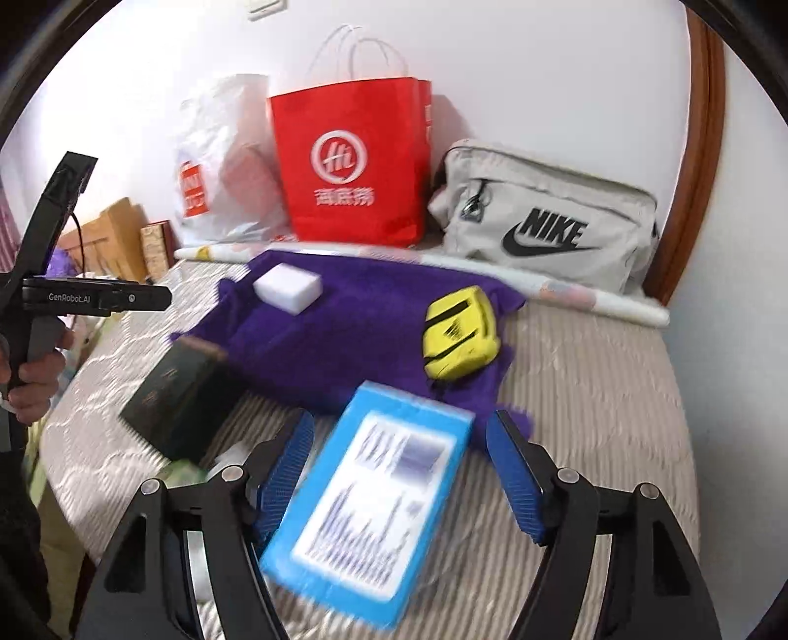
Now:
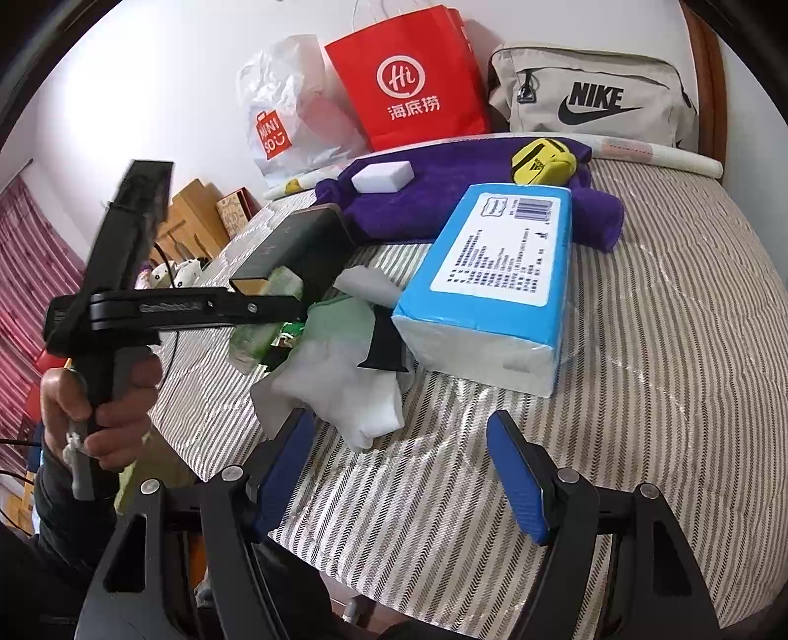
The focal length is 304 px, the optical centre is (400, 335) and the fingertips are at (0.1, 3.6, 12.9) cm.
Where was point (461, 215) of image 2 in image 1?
[339, 447]
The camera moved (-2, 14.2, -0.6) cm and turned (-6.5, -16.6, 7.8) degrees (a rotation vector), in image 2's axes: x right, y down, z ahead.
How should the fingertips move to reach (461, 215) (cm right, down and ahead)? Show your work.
In image 1: (339, 447)
Lens distortion: too large to triangulate
Estimated depth ≈ 20.8 cm
Right of the camera ≈ 4.5 cm
Down from the camera ≈ -8.8 cm
Offset = (right, down, depth) − fingertips = (4.5, -8.8, 20.8) − (0.1, 3.6, 12.9) = (4.4, -12.4, 7.9) cm
Would the fingertips close on that exact spot? no
